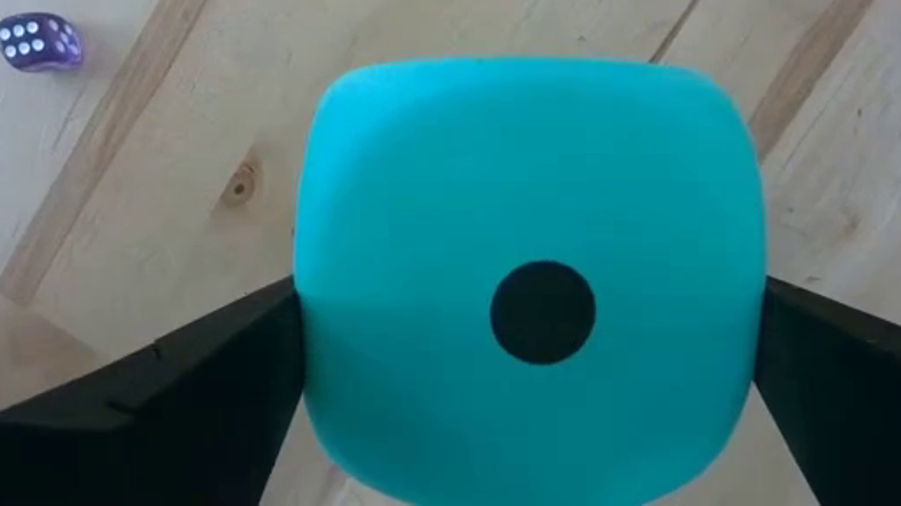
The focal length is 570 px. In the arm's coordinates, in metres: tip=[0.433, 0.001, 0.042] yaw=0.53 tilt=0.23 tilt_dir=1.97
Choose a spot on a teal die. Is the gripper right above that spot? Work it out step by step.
Teal die: at (529, 268)
Going straight down, the gripper lands at: (530, 293)
Error right in the picture ≈ -0.003 m
Error up in the picture ≈ 0.010 m
Picture right, in the arm's axes = (cos(yaw), sin(yaw)) = (cos(0.53), sin(0.53)) = (0.863, 0.506)
Picture up, in the arm's axes = (-sin(yaw), cos(yaw)) = (-0.506, 0.863)
Move = error right * picture right + error up * picture up = -0.003 * (0.863, 0.506) + 0.010 * (-0.506, 0.863) = (-0.008, 0.007) m
Goal = tip + move = (0.433, 0.001) + (-0.008, 0.007) = (0.425, 0.008) m
Length of the move = sqrt((-0.008)^2 + 0.007^2) = 0.011 m
Lined up (within 0.02 m)? 0.011 < 0.02, so yes
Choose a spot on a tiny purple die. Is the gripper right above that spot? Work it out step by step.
Tiny purple die: at (39, 39)
Going straight down, the gripper lands at: (530, 293)
Error right in the picture ≈ -0.125 m
Error up in the picture ≈ 0.055 m
Picture right, in the arm's axes = (cos(yaw), sin(yaw)) = (cos(0.53), sin(0.53)) = (0.863, 0.506)
Picture up, in the arm's axes = (-sin(yaw), cos(yaw)) = (-0.506, 0.863)
Move = error right * picture right + error up * picture up = -0.125 * (0.863, 0.506) + 0.055 * (-0.506, 0.863) = (-0.136, -0.016) m
Goal = tip + move = (0.433, 0.001) + (-0.136, -0.016) = (0.297, -0.015) m
Length of the move = sqrt((-0.136)^2 + (-0.016)^2) = 0.137 m
Lined up (within 0.02 m)? 0.137 >= 0.02, so no
